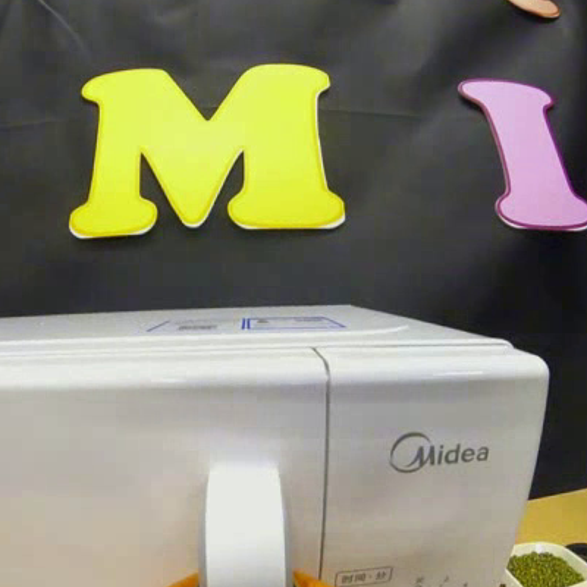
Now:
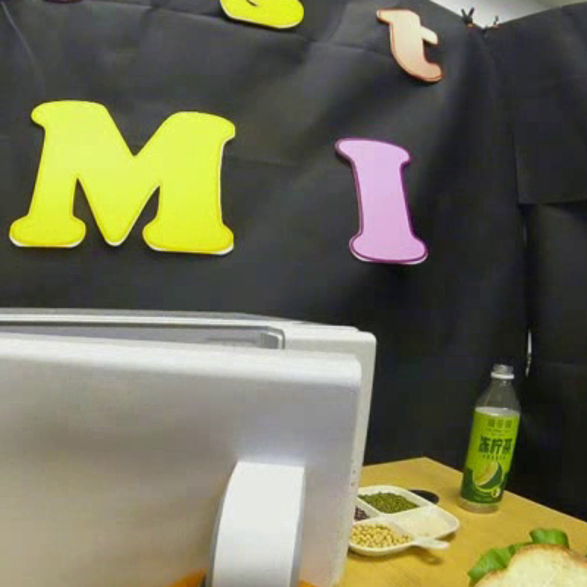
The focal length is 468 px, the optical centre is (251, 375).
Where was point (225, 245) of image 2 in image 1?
[334, 217]
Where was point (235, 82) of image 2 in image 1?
[318, 28]
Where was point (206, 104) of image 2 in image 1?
[287, 54]
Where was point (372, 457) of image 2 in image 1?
[533, 489]
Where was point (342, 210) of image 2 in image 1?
[481, 166]
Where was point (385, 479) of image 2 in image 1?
[543, 526]
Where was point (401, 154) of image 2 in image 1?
[541, 97]
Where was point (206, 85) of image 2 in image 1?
[283, 34]
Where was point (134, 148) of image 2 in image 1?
[206, 112]
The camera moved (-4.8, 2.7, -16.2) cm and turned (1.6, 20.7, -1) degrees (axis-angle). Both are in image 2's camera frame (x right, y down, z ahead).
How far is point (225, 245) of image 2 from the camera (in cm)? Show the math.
Match in image 1: (334, 217)
Lens distortion: too large to triangulate
Depth ≈ 70.9 cm
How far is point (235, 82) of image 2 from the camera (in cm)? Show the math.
Match in image 1: (318, 28)
Lens distortion: too large to triangulate
Depth ≈ 69.5 cm
